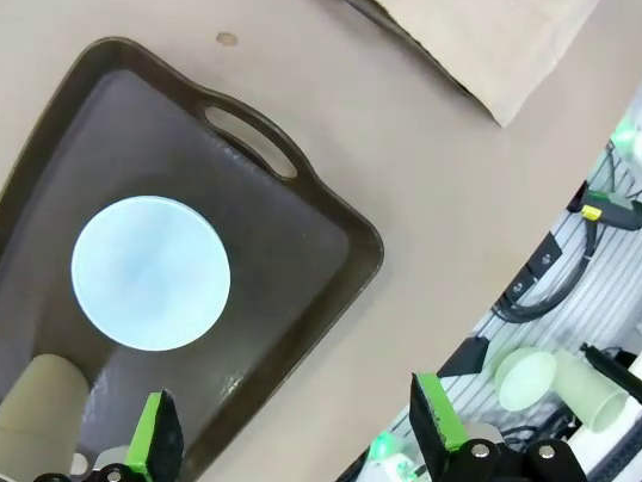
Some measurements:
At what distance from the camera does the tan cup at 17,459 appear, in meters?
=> 0.207 m
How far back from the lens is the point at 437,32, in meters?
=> 0.309 m
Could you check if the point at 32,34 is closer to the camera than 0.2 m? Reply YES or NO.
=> NO
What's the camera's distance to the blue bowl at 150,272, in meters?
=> 0.285 m
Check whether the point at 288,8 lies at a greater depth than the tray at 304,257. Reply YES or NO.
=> NO
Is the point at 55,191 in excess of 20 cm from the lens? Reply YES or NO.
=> YES
